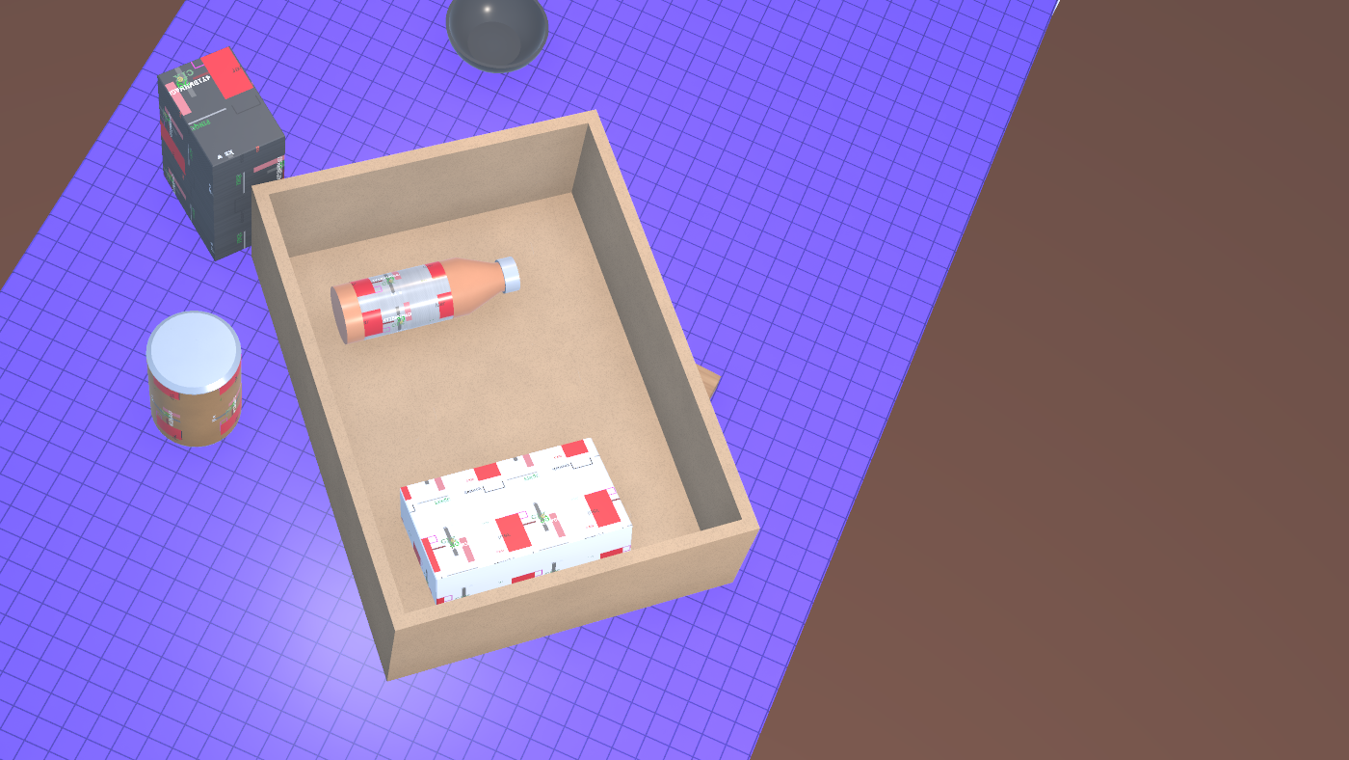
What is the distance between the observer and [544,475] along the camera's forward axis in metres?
1.948

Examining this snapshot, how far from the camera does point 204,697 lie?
1870mm

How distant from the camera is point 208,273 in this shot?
6.664 ft

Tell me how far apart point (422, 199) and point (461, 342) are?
127 mm

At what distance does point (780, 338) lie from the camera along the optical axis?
6.866ft

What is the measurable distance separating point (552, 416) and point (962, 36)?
576 mm

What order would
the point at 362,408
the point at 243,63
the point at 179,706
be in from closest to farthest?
the point at 179,706 < the point at 362,408 < the point at 243,63

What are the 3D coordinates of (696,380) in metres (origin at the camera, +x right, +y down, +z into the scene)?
(0.018, 0.000, 1.926)

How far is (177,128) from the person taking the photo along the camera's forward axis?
76.47 inches

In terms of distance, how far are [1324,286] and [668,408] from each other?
1631 millimetres

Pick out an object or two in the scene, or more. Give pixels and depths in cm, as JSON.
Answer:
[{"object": "bottle", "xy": [418, 296], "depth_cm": 199.6}, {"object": "can", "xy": [195, 378], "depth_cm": 186.7}]

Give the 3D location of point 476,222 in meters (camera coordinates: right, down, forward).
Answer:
(-0.174, -0.139, 2.091)

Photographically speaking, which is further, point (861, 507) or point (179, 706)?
point (861, 507)

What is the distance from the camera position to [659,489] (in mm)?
2007

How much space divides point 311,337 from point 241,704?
0.968 feet

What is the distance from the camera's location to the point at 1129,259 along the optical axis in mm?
3305

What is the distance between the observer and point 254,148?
6.262ft
